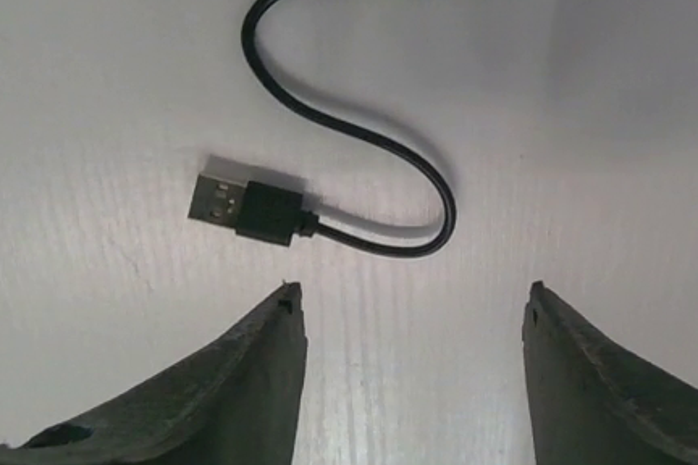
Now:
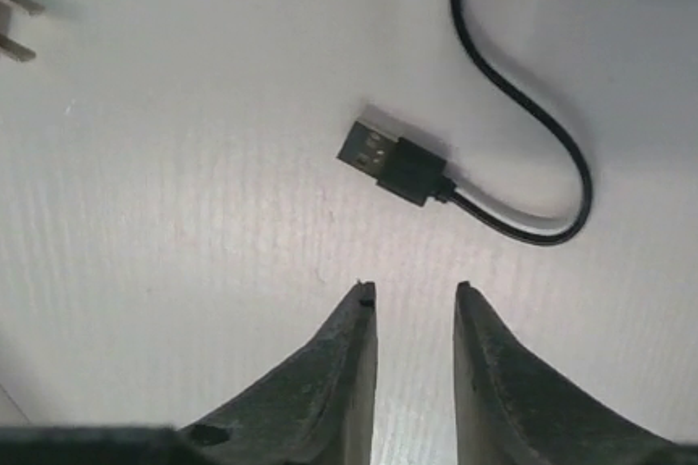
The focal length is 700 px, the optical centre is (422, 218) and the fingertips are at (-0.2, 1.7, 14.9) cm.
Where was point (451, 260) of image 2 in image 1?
[322, 284]
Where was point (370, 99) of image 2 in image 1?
[210, 150]
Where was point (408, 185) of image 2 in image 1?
[269, 227]
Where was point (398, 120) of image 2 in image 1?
[243, 164]
